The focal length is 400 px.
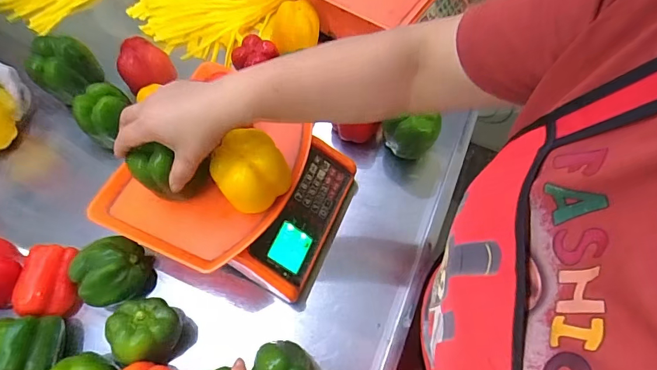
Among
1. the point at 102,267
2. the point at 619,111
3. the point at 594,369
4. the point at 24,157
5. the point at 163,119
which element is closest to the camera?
the point at 594,369

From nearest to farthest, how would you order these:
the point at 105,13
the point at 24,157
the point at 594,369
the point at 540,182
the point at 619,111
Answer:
the point at 594,369 → the point at 619,111 → the point at 540,182 → the point at 24,157 → the point at 105,13

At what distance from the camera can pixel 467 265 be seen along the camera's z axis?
30.7 centimetres

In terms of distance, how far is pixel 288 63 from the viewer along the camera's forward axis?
0.393 meters

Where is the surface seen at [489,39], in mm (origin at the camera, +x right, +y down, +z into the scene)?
(129, -117, 317)

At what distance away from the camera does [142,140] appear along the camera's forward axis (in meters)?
0.405

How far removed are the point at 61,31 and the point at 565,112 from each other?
99.8cm

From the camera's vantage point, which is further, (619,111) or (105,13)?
(105,13)

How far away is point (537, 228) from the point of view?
10.67 inches

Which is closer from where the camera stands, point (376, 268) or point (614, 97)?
point (614, 97)

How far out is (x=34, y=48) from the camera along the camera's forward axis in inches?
25.71

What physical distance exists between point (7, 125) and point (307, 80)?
58.5 centimetres

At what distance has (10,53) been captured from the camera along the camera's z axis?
2.878 feet

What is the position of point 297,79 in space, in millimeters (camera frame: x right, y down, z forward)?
(-30, -102, 384)

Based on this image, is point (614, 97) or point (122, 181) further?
point (122, 181)

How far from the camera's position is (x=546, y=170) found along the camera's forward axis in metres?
0.271

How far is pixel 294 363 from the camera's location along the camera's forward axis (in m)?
0.458

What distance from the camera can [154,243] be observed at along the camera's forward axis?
48.5 cm

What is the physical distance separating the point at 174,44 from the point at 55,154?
0.313m

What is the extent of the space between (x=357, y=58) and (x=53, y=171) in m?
0.684

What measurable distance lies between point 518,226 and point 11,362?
0.560 meters

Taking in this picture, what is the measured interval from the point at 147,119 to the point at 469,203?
0.317 metres

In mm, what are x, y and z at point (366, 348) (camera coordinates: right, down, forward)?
(52, 226, 545)
